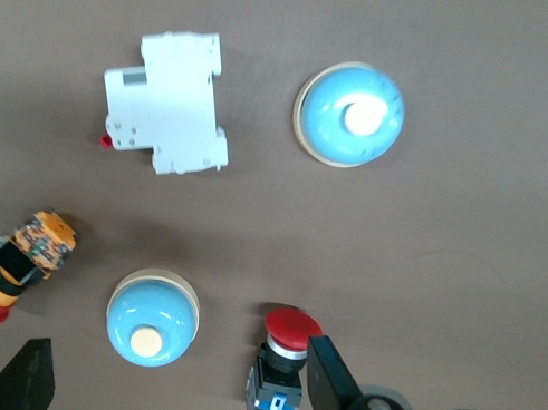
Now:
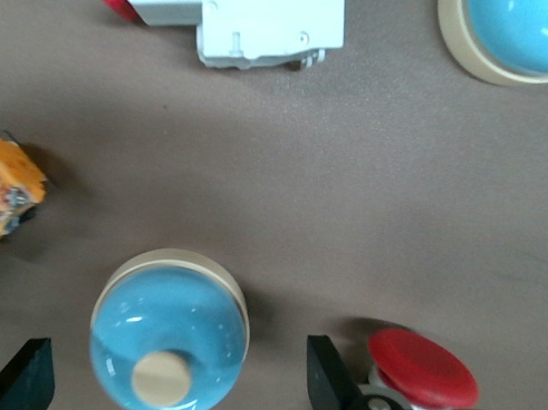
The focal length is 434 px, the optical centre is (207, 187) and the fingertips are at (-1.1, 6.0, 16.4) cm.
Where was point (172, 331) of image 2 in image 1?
[151, 316]
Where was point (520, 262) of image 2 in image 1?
[357, 264]
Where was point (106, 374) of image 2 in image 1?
[117, 342]
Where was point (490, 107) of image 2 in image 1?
[327, 177]
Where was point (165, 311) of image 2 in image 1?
[147, 305]
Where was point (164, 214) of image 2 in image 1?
[145, 249]
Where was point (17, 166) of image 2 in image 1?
[59, 229]
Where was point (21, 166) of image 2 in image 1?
[61, 228]
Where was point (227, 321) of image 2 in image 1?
[182, 308]
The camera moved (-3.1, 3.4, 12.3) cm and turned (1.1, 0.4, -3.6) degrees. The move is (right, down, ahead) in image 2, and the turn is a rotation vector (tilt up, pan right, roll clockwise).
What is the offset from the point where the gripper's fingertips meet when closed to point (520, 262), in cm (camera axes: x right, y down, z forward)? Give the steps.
Match in image 1: (357, 264)
Lens distortion: small
Without the rotation = (357, 264) rotated by (-1.1, -0.4, 3.6) degrees = (349, 282)
Parallax in x = 349 − 520 = -171 px
Pixels from centre = 349 − 207 = 142 px
Depth = (focal length × move right − pixels from centre × move ahead) ÷ parallax = (434 × (-3.1) − 142 × 12.3) ÷ (-171) = (-1345.4 − 1746.6) ÷ (-171) = -3092 ÷ (-171) = 18.1 cm
Right of the camera ≈ 13.2 cm
Down from the camera ≈ 3.2 cm
Offset = (right, down, depth) − fingertips = (13.2, 3.2, 18.1) − (-1.1, 6.0, 16.4) = (14.3, -2.8, 1.7) cm
Between the fingers? no
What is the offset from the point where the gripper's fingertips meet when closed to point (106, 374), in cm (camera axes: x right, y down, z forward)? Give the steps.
Match in image 1: (117, 342)
Lens distortion: small, but the shift is too small to rely on once the turn is undone
Depth by eye ≈ 15.2 cm
Right of the camera = (x − centre x) × depth ÷ focal length = (106 − 207) × 15.2 ÷ 434 = -3.5 cm
Down from the camera = (y − centre y) × depth ÷ focal length = (374 − 187) × 15.2 ÷ 434 = 6.5 cm
Offset = (right, down, depth) − fingertips = (-3.5, 6.5, 15.2) − (-1.1, 6.0, 16.4) = (-2.4, 0.5, -1.2) cm
Between the fingers? maybe
